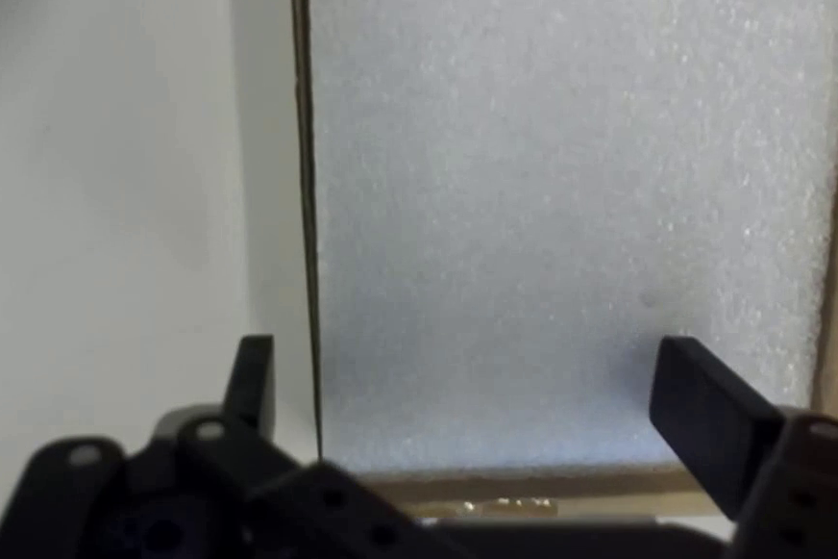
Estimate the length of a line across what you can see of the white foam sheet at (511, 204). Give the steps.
True size ≈ 14.5 cm
Edge pixels: (317, 204), (831, 204)
Size in the image = 831 − 317 = 514 px
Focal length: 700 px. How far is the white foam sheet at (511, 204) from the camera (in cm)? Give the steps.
Depth = focal length × true size ÷ size in the image = 700 × 14.5 ÷ 514 = 19.7 cm
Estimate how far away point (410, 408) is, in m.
0.217
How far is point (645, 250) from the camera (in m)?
0.203
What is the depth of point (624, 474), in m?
0.220
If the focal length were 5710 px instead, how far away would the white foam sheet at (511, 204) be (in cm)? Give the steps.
Depth = focal length × true size ÷ size in the image = 5710 × 14.5 ÷ 514 = 161.1 cm
